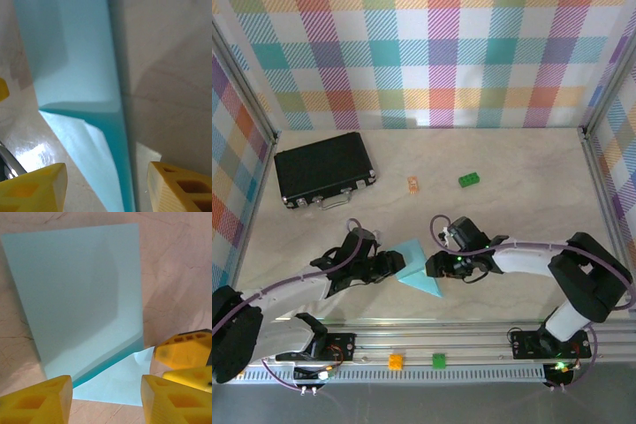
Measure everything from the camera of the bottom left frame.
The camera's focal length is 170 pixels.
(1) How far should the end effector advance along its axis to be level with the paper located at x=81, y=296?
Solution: approx. 5 centimeters
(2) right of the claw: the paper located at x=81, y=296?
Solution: no
